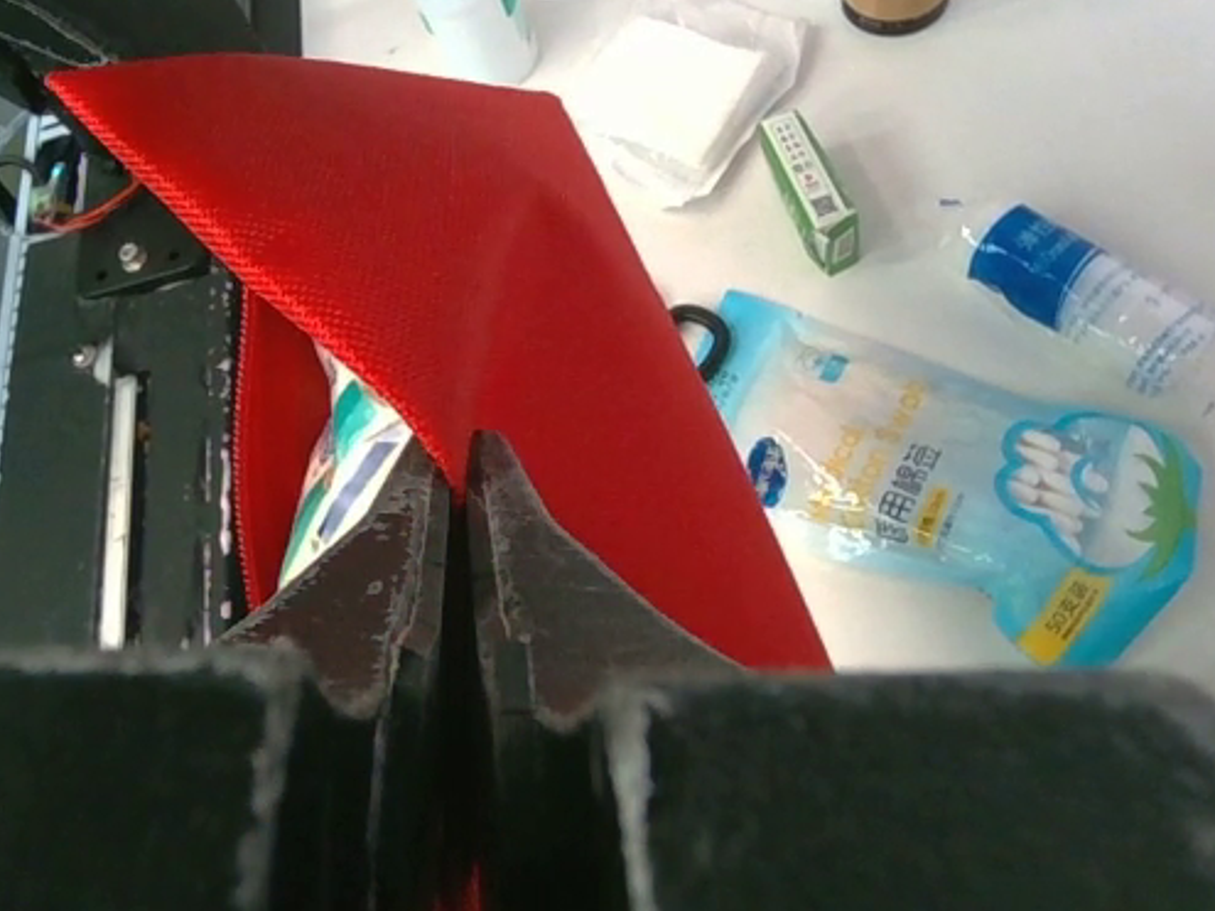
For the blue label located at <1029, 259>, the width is 32 millimeters.
